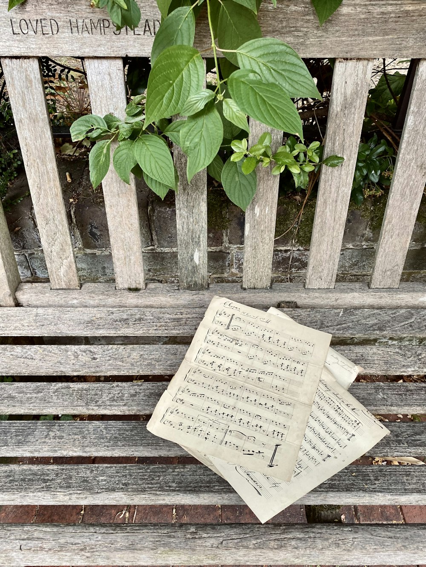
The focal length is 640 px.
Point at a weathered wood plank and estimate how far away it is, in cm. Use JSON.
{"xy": [112, 183], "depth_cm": 100.1}
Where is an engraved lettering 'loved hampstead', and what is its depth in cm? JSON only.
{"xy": [78, 27], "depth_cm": 88.4}
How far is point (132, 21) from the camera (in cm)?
86.2
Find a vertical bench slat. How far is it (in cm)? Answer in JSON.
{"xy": [190, 223], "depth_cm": 104.4}
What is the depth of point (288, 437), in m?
0.885
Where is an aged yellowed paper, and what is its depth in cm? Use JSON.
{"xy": [245, 389], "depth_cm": 94.8}
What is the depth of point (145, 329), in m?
1.098
